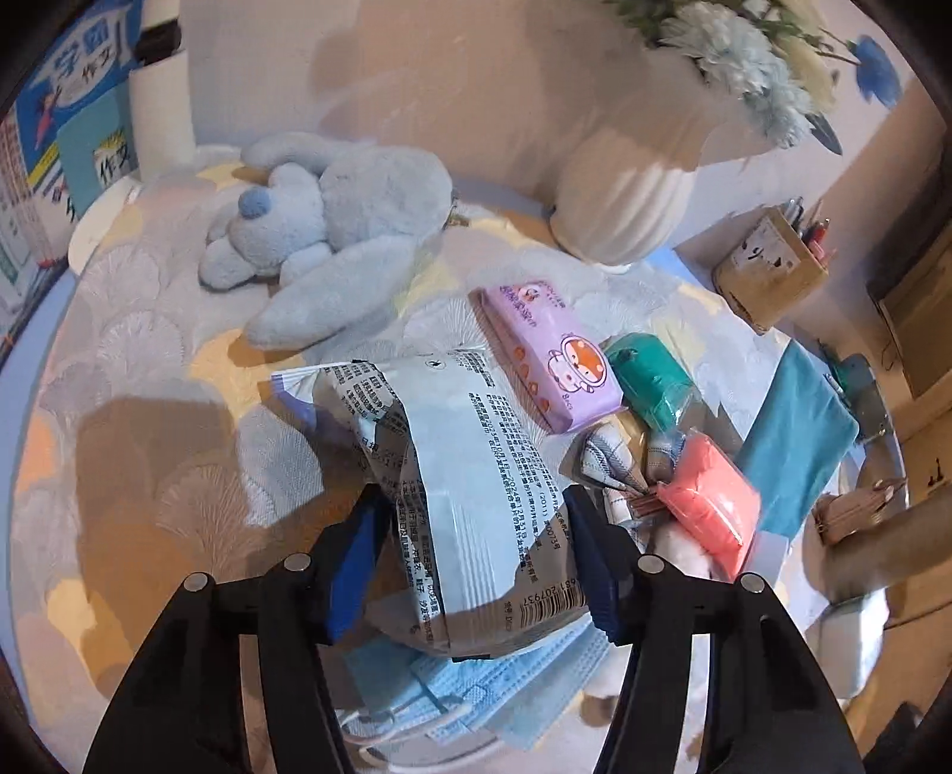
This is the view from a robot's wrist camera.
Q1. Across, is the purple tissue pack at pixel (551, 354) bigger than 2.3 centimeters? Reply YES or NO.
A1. YES

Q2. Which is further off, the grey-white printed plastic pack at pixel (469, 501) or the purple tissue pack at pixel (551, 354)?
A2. purple tissue pack

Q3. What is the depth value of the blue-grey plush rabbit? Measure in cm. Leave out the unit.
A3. 14.3

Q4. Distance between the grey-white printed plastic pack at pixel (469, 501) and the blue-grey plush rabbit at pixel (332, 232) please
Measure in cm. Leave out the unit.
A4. 12.7

